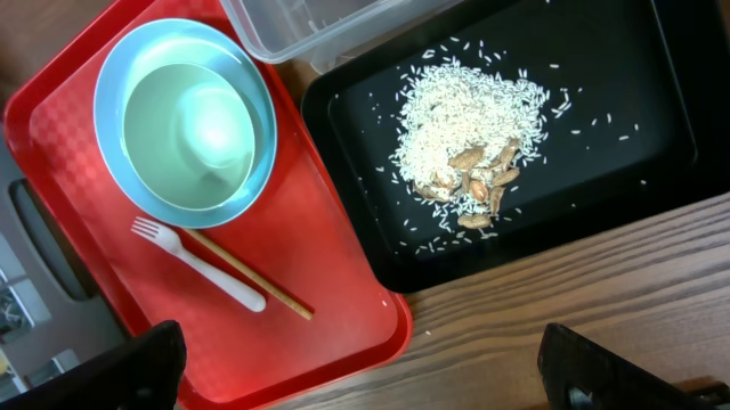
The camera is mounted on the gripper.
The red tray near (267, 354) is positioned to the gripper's left.
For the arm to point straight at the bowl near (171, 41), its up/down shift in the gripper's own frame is 3 inches up.
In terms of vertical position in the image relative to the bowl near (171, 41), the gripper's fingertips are further down.
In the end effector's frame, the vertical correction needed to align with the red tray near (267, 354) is 9 inches down.
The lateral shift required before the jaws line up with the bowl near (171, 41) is 7 inches left.
